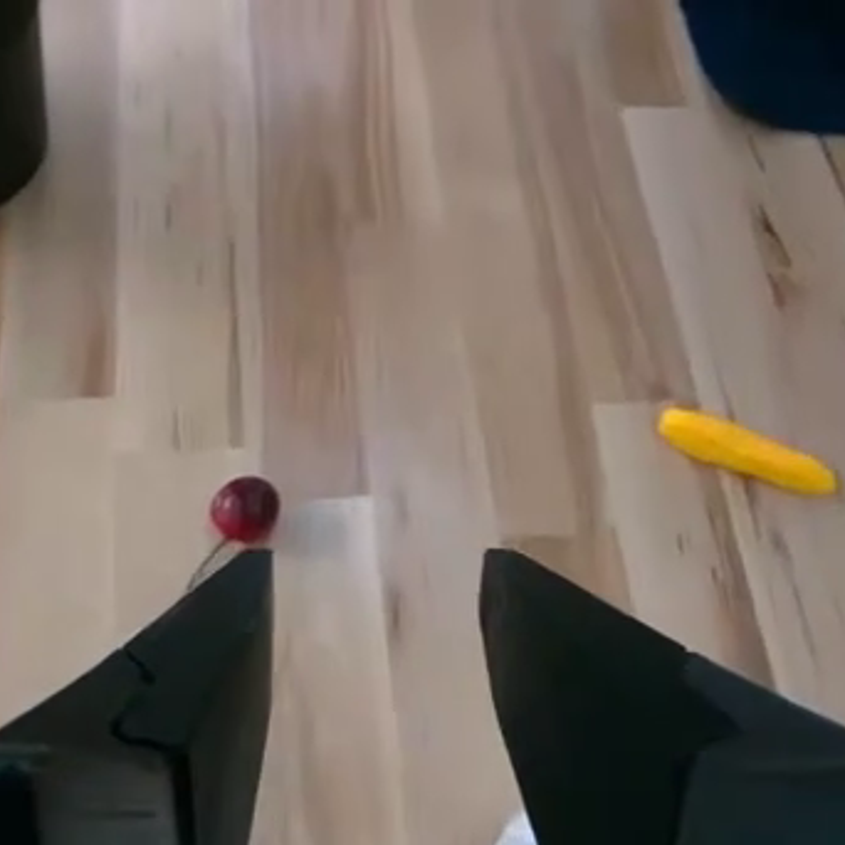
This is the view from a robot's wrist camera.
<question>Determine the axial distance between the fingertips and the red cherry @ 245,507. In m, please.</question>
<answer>About 0.146 m</answer>
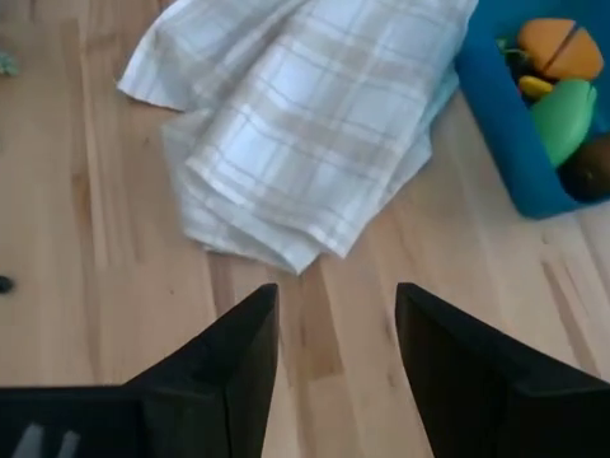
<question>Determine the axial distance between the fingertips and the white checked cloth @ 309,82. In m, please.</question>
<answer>About 0.280 m</answer>
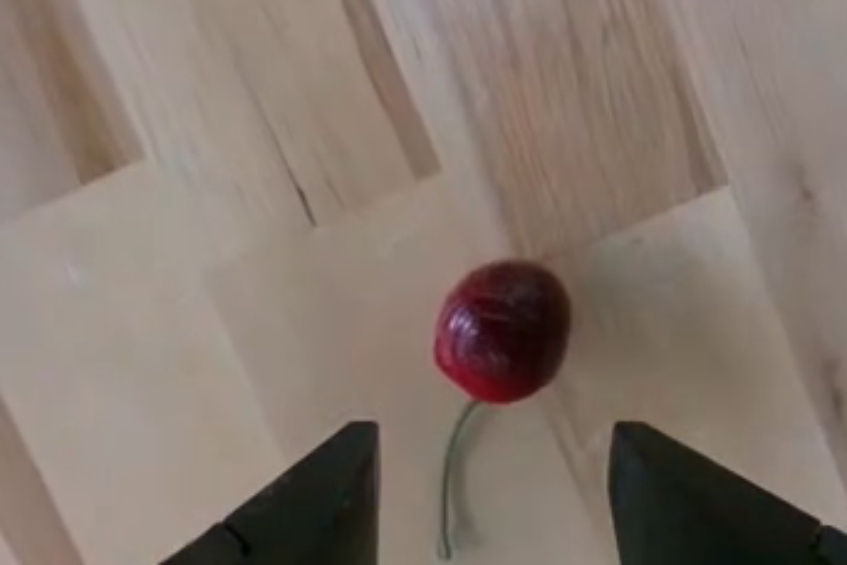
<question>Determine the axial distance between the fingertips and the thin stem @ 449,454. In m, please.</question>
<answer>About 0.032 m</answer>
